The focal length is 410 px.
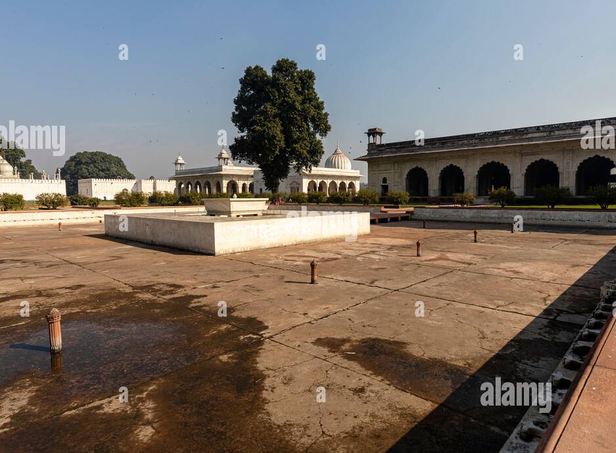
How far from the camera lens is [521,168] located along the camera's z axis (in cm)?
3640

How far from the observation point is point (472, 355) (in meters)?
4.76

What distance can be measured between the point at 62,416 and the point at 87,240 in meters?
15.7

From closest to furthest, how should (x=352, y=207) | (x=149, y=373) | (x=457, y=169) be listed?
(x=149, y=373), (x=352, y=207), (x=457, y=169)

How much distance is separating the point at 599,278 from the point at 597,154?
2941 centimetres

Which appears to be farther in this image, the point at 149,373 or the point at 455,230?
the point at 455,230

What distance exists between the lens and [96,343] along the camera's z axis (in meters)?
5.53

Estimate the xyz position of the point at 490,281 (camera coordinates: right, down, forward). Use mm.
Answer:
(3995, 1205, 8708)

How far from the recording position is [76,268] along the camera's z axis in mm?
11100

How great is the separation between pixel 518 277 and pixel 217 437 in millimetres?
8010

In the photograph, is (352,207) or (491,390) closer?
(491,390)

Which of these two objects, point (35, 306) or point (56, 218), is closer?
point (35, 306)

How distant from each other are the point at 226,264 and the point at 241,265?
53 cm

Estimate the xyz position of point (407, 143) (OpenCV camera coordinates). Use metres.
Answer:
(11.20, -9.21, 45.93)

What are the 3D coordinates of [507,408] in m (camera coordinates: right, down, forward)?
(1.84, 1.68, 3.59)

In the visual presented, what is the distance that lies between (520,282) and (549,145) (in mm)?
31276

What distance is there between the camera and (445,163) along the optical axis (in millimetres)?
41240

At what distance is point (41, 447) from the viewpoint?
3226 millimetres

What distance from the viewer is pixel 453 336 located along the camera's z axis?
5430 millimetres

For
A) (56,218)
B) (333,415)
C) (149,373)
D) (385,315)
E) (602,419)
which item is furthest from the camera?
(56,218)

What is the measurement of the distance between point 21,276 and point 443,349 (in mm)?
10232

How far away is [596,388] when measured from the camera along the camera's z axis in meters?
2.80

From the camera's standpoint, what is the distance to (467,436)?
316 centimetres
